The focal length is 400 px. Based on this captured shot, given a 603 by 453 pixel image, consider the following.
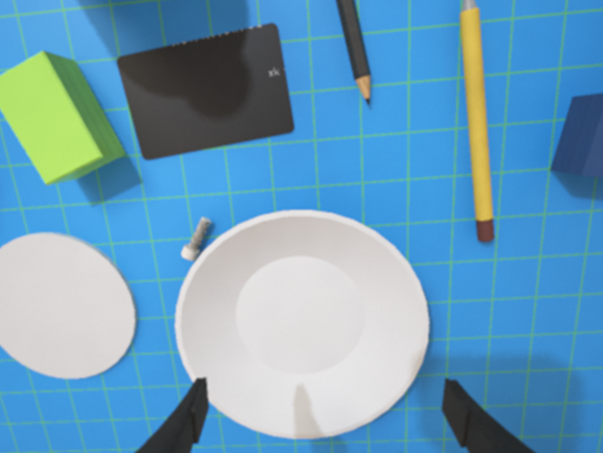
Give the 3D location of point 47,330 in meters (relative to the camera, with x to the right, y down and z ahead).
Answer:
(-0.160, 0.066, 0.241)

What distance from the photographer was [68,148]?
0.629ft

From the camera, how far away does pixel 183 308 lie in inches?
8.55

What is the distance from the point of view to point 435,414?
261 millimetres

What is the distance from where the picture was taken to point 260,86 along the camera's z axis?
0.214 m

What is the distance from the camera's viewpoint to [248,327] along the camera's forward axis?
0.792ft

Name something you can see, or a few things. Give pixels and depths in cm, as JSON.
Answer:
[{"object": "pencil", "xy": [348, 13], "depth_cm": 20.0}, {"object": "coaster", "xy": [57, 305], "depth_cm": 23.7}, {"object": "pen", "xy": [476, 116], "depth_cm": 21.1}, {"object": "plate", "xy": [302, 323], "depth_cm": 24.1}, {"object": "card", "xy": [208, 92], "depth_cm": 21.4}, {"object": "bolt", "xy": [196, 239], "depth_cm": 22.5}]

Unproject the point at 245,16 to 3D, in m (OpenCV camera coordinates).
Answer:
(-0.028, -0.105, 0.207)

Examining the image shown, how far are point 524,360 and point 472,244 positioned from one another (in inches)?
3.31

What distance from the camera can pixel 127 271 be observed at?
23.7 cm

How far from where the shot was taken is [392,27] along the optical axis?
8.23 inches

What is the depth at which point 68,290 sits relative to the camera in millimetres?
235
